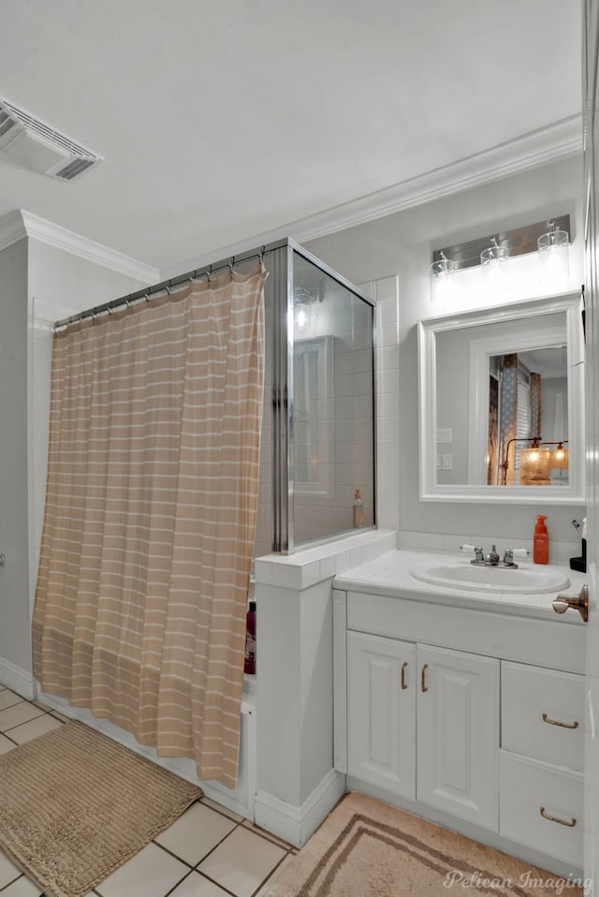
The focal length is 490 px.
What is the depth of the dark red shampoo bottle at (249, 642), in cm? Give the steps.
Opposite edges: (250, 601), (249, 674)
Actual size ≈ 28.1 cm
Size in the image = √((250 − 249)² + (674 − 601)²) = 73 px
Depth = focal length × actual size ÷ size in the image = 490 × 28.1 ÷ 73 = 188.6 cm
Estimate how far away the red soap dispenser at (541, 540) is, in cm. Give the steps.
Opposite edges: (541, 514), (541, 565)
Actual size ≈ 20.1 cm
Size in the image = 565 − 514 = 51 px
Depth = focal length × actual size ÷ size in the image = 490 × 20.1 ÷ 51 = 193.1 cm
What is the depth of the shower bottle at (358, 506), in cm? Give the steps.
Opposite edges: (358, 489), (358, 529)
Actual size ≈ 18.7 cm
Size in the image = 529 − 489 = 40 px
Depth = focal length × actual size ÷ size in the image = 490 × 18.7 ÷ 40 = 229.1 cm
